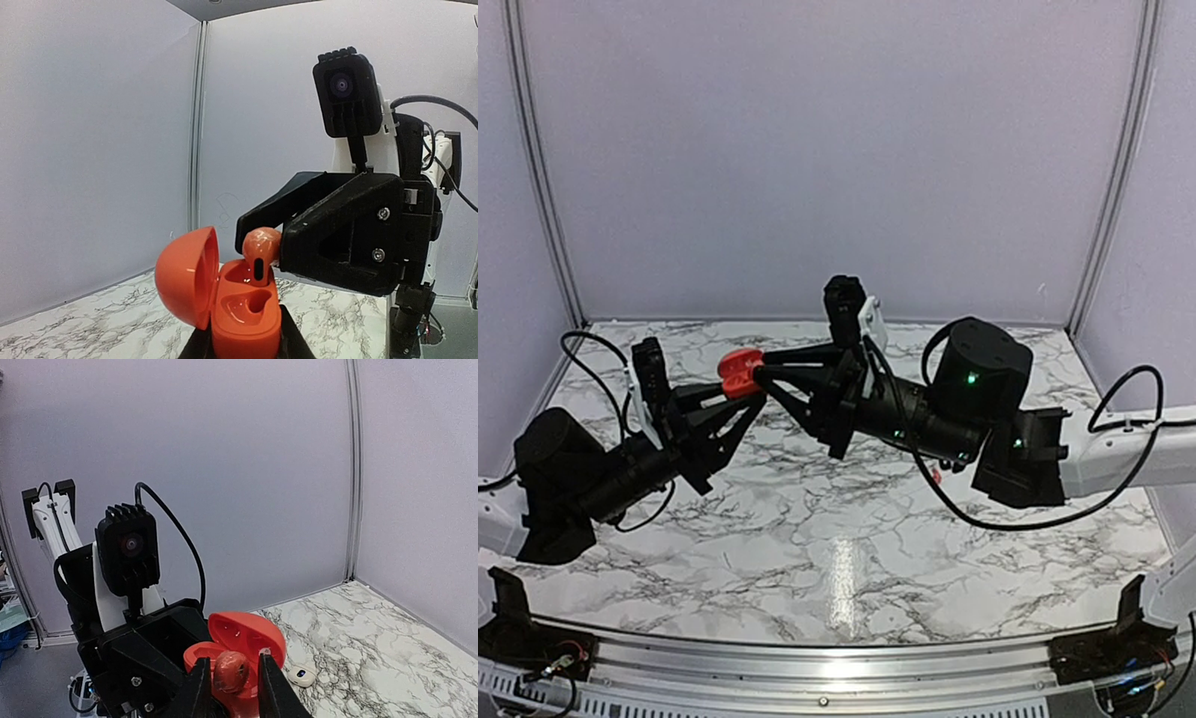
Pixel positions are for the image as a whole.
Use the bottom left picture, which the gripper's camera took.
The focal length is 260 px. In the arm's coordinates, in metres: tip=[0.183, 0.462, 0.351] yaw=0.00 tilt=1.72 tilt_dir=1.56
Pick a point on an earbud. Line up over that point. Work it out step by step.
Earbud: pixel (301, 676)
Spot straight below the gripper: (235, 667)
Gap right in the picture ≈ 0.110 m
Gap up in the picture ≈ 0.263 m (measured in the arm's xy plane; from this camera angle, the point appears below the landing spot)
Picture right, in the arm's axes = (cos(yaw), sin(yaw)) = (cos(0.00), sin(0.00)) = (1.000, 0.000)
Picture up, in the arm's axes = (-sin(yaw), cos(yaw)) = (0.000, 1.000)
Move = gap right × picture right + gap up × picture up = 0.110 × (1.000, 0.000) + 0.263 × (0.000, 1.000) = (0.110, 0.263) m
Goal = tip + move = (0.183, 0.462) + (0.110, 0.263) = (0.293, 0.725) m
Length of the move = √(0.110² + 0.263²) = 0.285 m
Lined up to begin with (within 0.02 m)? 0.285 ≥ 0.02, so no
